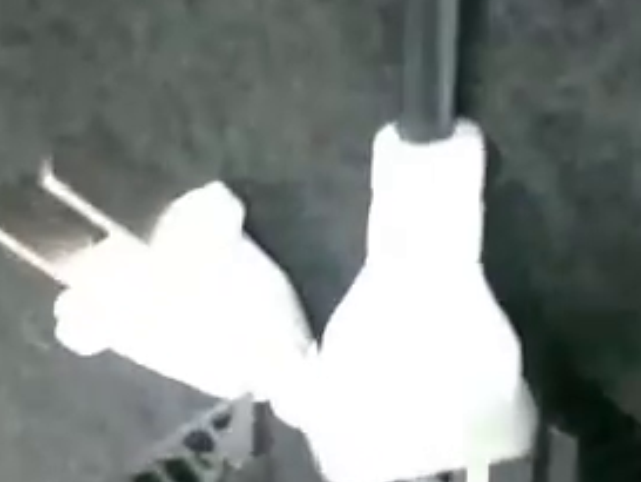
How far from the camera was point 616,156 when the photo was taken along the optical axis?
98 mm

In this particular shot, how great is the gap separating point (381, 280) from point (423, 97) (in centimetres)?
2.1

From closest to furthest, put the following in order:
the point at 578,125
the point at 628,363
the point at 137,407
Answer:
the point at 578,125 → the point at 628,363 → the point at 137,407

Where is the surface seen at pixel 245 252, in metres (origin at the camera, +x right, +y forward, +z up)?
(-0.008, 0.114, -0.001)

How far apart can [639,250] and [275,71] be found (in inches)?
1.57

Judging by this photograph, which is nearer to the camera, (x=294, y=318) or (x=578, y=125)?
(x=578, y=125)

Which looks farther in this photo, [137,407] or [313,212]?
[137,407]

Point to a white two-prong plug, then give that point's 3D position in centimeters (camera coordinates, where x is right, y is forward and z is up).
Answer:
(414, 351), at (0.9, 10.7, -1.1)

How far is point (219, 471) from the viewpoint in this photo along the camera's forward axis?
113mm

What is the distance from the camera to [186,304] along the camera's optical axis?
11.6 cm

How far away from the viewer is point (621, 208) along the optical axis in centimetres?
10.2

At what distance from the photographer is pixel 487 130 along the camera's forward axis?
99 mm

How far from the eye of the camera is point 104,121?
109 mm

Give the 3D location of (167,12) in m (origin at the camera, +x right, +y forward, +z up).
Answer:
(-0.014, 0.097, 0.020)

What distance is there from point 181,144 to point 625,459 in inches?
2.20

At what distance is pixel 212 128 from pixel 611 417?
54 mm

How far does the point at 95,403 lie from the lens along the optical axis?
150 millimetres

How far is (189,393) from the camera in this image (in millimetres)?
142
